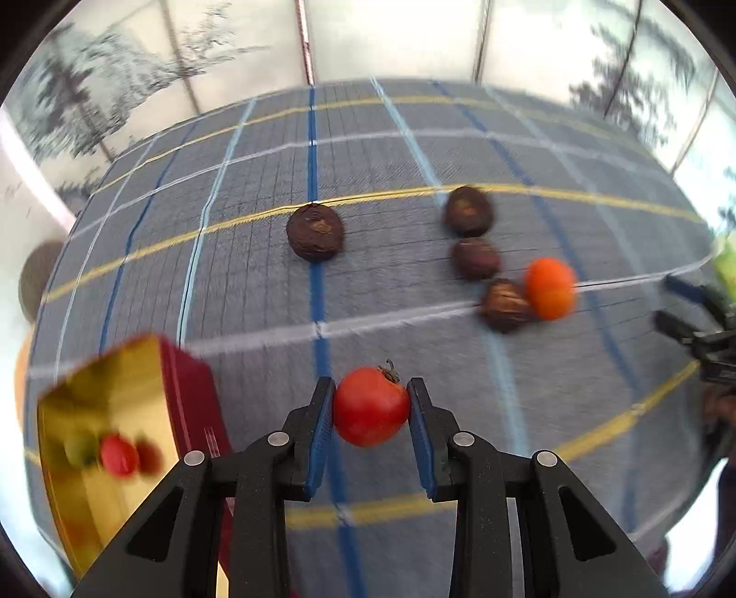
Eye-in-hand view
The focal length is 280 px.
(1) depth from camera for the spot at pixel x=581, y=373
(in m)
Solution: 0.15
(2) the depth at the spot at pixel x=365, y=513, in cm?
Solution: 12
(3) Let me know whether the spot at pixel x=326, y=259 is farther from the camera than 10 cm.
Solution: Yep
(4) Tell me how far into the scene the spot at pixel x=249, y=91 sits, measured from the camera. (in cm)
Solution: 62
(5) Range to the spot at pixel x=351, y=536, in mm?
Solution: 114
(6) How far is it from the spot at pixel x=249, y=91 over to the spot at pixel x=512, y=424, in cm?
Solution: 100
